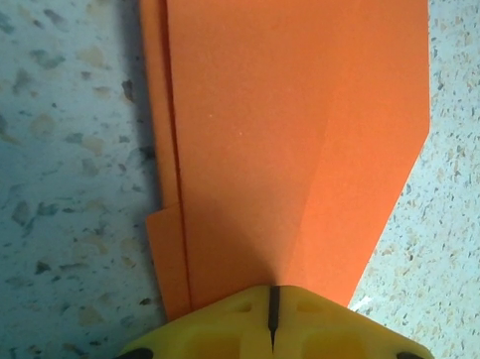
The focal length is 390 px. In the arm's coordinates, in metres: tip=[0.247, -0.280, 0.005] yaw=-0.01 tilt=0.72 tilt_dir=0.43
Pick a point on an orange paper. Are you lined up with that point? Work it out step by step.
Orange paper: at (286, 48)
Where the gripper would land if lowered vertically: (266, 302)
Gap right in the image ≈ 0.004 m
Gap up in the image ≈ 0.060 m
Image right, in the arm's axes = (cos(yaw), sin(yaw)) = (cos(-0.01), sin(-0.01)) = (1.000, -0.010)
Image up, in the arm's axes = (-sin(yaw), cos(yaw)) = (0.010, 1.000)
Move = gap right * image right + gap up * image up = 0.004 * (1.000, -0.010) + 0.060 * (0.010, 1.000) = (0.005, 0.060) m
Goal = tip + move = (0.247, -0.280) + (0.005, 0.060) = (0.252, -0.220) m
Length of the move = sqrt(0.005^2 + 0.060^2) = 0.060 m
Lined up (within 0.02 m)? 0.060 >= 0.02, so no
